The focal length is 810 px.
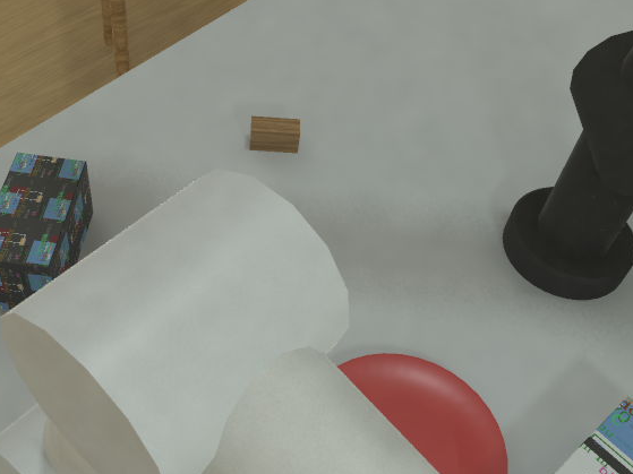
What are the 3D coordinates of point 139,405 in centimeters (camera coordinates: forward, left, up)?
(22.7, 5.0, -4.8)

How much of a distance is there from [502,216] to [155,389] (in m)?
0.692

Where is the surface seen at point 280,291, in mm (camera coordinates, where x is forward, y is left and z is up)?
(260, 12, -17)

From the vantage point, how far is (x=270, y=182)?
2.839 feet

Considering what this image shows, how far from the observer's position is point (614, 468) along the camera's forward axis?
2.086ft

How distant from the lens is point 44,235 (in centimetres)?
69.1

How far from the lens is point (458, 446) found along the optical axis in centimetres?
69.0

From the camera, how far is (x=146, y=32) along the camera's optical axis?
6.565 ft

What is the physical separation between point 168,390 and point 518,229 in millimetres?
635

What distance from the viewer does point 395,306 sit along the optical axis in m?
0.782

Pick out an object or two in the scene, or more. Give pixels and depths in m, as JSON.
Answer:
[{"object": "box", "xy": [33, 229], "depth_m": 0.694}, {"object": "block", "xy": [274, 135], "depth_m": 0.877}]

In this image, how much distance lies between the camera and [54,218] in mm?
704

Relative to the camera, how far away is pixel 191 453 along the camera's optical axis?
0.243m
